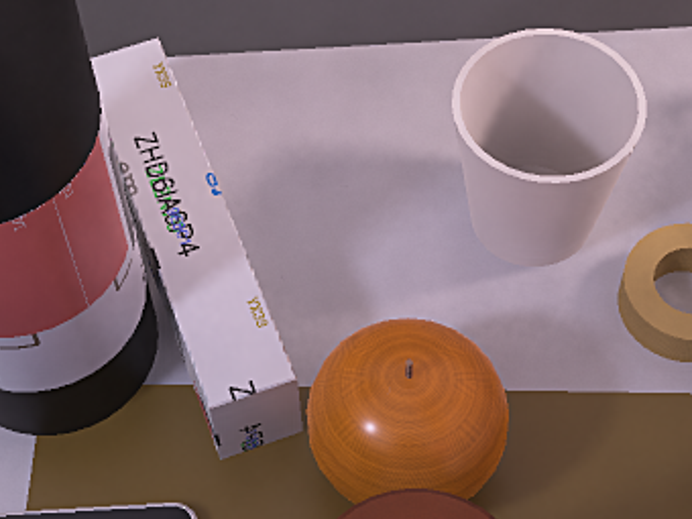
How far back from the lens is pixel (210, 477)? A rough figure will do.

Approximately 61 centimeters.

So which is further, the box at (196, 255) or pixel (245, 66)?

Pixel (245, 66) sits farther back.

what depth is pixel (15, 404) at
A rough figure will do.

Depth: 60 centimeters.

